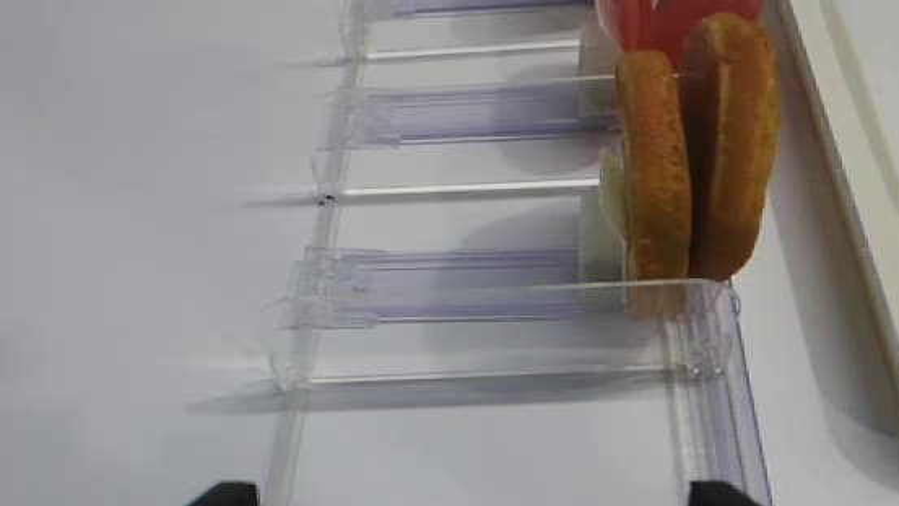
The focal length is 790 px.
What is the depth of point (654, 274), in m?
0.278
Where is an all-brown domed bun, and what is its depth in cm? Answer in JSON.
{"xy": [730, 72], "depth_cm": 25.6}
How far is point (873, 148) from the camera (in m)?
0.376
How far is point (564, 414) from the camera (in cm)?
31.4
